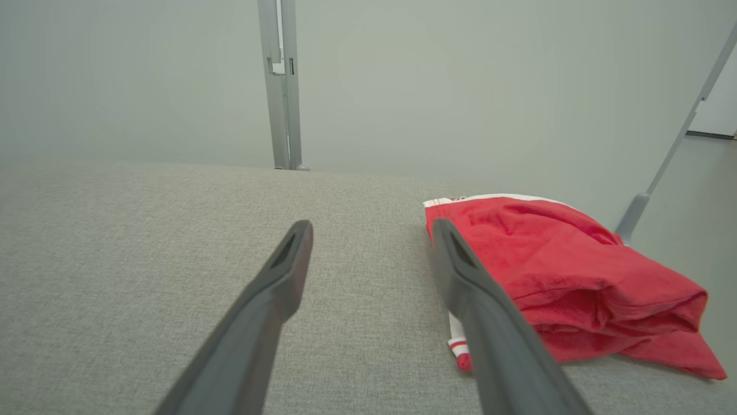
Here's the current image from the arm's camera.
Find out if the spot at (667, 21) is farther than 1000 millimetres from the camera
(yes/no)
no

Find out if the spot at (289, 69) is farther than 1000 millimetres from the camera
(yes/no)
no

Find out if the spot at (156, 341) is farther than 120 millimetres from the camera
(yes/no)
yes

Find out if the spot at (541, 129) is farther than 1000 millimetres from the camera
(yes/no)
no

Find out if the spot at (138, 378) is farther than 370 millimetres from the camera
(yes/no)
no

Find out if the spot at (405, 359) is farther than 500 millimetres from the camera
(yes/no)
no

